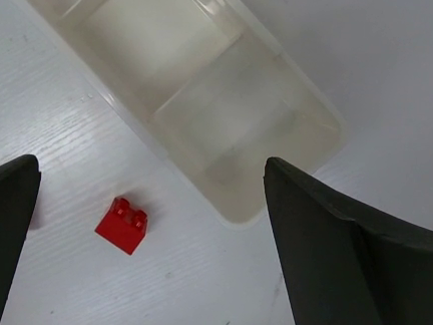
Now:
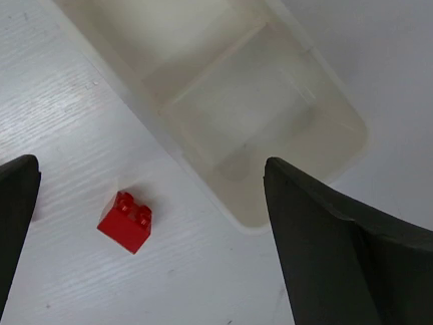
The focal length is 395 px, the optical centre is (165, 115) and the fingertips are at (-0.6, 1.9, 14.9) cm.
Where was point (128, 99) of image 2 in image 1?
[119, 109]
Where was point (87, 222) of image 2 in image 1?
[87, 227]
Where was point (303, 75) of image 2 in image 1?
[281, 82]
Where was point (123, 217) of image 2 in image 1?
[119, 220]
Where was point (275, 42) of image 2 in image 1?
[252, 51]
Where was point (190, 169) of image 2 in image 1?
[180, 172]
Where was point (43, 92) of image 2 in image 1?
[43, 107]
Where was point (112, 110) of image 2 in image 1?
[107, 121]
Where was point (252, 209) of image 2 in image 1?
[239, 206]
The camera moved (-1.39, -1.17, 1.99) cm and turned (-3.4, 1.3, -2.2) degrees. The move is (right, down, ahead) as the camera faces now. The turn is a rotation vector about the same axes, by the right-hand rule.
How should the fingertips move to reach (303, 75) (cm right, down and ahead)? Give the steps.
In image 1: (281, 82)
Lens distortion: small
Without the rotation = (281, 82) rotated by (3.4, -1.3, 2.2) degrees = (274, 63)
Disparity in x = 274 - 303 = -29 px
Pixels from centre = 274 - 165 = 109 px
Depth = (focal length · move right - pixels from centre · move ahead) / disparity = (395 · (-1.39) - 109 · 1.99) / (-29) = (-549.05 - 216.91) / (-29) = -765.96 / (-29) = 26.4 cm
Right of the camera = (x - centre x) · depth / focal length = (303 - 165) · 26.4 / 395 = 9.2 cm
Down from the camera = (y - centre y) · depth / focal length = (75 - 115) · 26.4 / 395 = -2.7 cm
Offset = (right, down, depth) - fingertips = (9.2, -2.7, 26.4) - (-0.6, 1.9, 14.9) = (9.8, -4.6, 11.5) cm
Between the fingers? no
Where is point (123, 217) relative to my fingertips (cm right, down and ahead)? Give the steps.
In image 1: (119, 220)
Lens distortion: small
Without the rotation = (119, 220) rotated by (3.4, -1.3, 2.2) degrees = (107, 194)
Disparity in y = 194 - 217 = -23 px
Pixels from centre = 194 - 115 = 79 px
Depth = (focal length · move down - pixels from centre · move ahead) / disparity = (395 · (-1.17) - 79 · 1.99) / (-23) = (-462.15 - 157.21) / (-23) = -619.36 / (-23) = 26.9 cm
Right of the camera = (x - centre x) · depth / focal length = (123 - 165) · 26.9 / 395 = -2.9 cm
Down from the camera = (y - centre y) · depth / focal length = (217 - 115) · 26.9 / 395 = 6.9 cm
Offset = (right, down, depth) - fingertips = (-2.9, 6.9, 26.9) - (-0.6, 1.9, 14.9) = (-2.3, 5.0, 12.0) cm
Between the fingers? no
